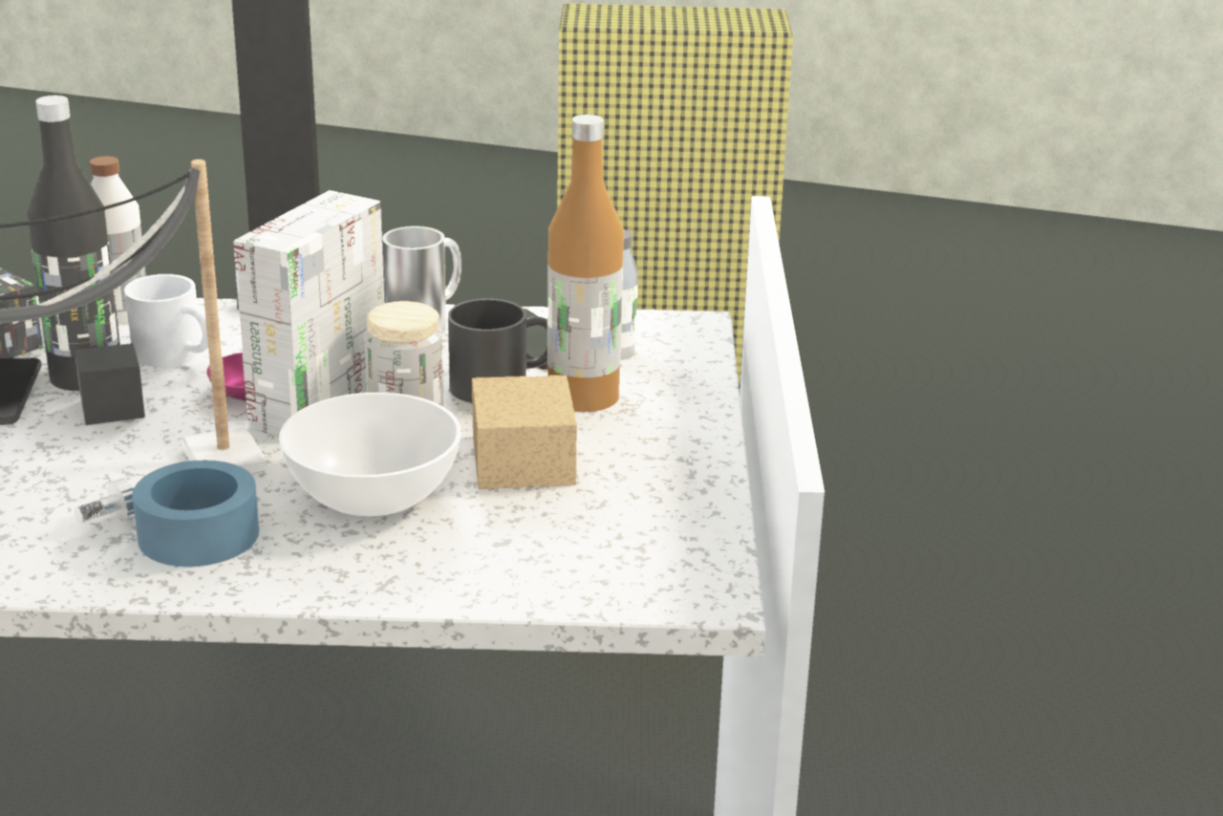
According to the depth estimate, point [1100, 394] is 3.61 m from the camera.
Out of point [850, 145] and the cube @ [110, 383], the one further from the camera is point [850, 145].
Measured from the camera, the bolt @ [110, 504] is 1.59 m away.
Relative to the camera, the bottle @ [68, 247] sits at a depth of 1.77 m.
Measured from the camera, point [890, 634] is 2.82 m away.
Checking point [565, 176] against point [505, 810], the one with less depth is point [505, 810].
